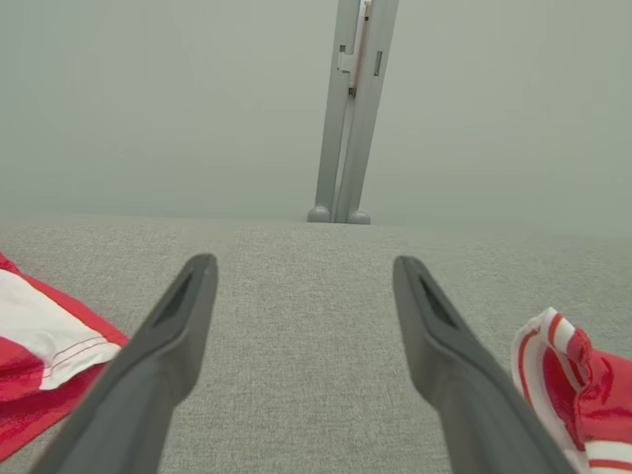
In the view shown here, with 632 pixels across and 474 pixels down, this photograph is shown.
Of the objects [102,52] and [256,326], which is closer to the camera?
[256,326]

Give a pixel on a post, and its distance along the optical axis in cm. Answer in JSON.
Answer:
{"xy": [355, 73], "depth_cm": 68.2}

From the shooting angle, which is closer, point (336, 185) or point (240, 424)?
point (240, 424)

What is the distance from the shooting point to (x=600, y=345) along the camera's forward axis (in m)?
0.31

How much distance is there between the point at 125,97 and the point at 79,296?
0.45 metres

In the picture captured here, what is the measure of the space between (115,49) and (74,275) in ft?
1.41

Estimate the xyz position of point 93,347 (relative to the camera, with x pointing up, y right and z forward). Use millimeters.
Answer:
(-58, -116, 223)

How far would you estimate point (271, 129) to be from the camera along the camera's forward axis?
2.314 ft

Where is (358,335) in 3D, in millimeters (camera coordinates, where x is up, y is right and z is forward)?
(-65, 27, 291)

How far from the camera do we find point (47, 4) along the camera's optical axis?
567 mm

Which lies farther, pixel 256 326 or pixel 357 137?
pixel 357 137

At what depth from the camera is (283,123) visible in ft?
2.31

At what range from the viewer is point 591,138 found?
2.585 ft

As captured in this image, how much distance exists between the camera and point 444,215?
82.1cm

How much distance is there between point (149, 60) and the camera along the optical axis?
625 millimetres

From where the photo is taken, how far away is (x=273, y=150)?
724 millimetres

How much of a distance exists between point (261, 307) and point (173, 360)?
23.1 centimetres

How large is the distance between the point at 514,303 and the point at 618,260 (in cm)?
18.9
